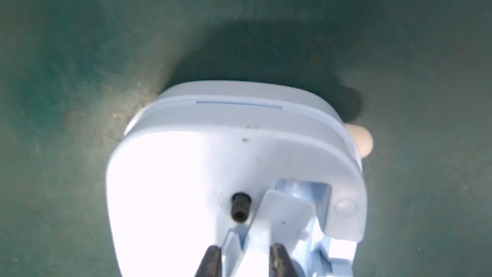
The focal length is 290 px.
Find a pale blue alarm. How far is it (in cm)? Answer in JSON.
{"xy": [185, 188], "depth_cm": 10.1}
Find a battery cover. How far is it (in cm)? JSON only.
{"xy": [283, 209], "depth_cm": 10.0}
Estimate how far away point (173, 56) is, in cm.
12.4
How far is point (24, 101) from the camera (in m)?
0.140
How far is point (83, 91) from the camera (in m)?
0.135
